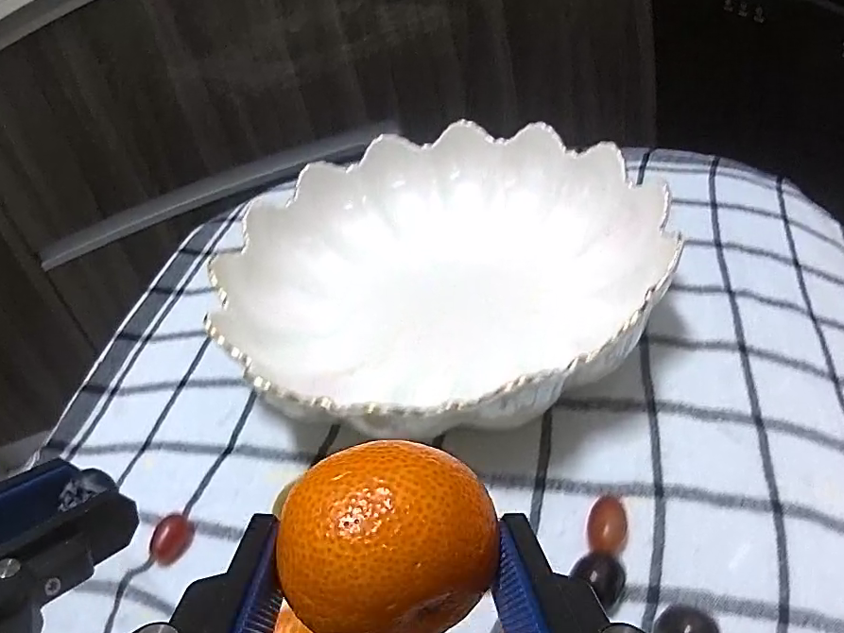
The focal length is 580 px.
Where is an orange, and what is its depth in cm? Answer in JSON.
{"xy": [387, 549], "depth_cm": 9.8}
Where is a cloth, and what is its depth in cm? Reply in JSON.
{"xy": [759, 438], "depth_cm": 25.6}
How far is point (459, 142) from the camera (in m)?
0.427
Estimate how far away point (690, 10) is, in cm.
58.2
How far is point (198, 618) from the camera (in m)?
0.079
